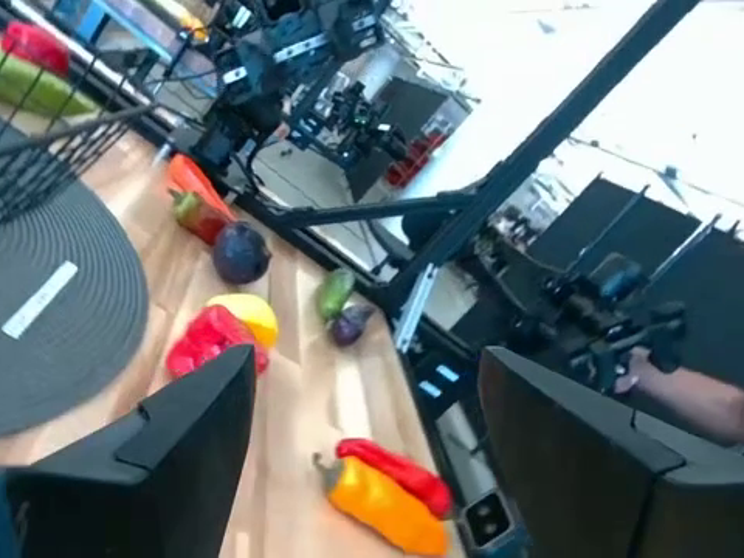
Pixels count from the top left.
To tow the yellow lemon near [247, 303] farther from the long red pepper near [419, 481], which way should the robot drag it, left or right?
Left

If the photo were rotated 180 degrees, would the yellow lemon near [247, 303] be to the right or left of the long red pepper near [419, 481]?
Right

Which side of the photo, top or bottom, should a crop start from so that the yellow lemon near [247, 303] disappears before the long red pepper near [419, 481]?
Top

